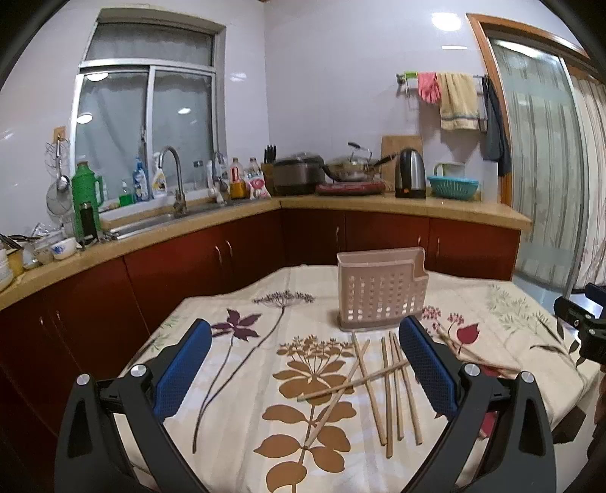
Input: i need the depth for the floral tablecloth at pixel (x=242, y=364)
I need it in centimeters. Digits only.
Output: 37.1
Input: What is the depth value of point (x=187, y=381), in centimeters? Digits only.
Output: 8.0
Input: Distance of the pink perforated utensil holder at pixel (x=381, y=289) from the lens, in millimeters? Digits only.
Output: 411
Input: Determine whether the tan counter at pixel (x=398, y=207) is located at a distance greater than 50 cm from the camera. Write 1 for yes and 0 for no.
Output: 1
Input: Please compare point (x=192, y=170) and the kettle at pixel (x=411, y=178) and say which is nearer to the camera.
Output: kettle at pixel (x=411, y=178)
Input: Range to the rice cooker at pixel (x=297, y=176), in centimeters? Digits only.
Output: 121.6
